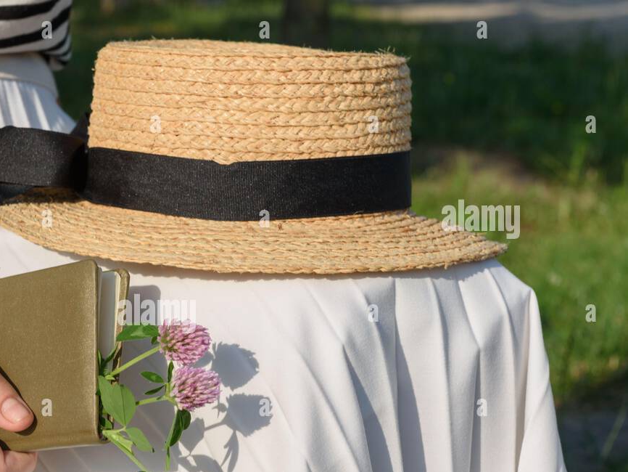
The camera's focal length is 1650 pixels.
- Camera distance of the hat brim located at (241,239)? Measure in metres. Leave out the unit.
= 0.946
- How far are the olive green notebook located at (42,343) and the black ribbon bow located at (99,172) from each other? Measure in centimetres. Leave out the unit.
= 15.8
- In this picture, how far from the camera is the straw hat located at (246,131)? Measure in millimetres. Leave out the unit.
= 959
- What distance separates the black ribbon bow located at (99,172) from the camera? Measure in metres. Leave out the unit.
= 1.028
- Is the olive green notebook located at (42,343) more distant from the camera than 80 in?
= No
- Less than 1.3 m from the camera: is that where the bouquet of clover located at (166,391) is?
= Yes
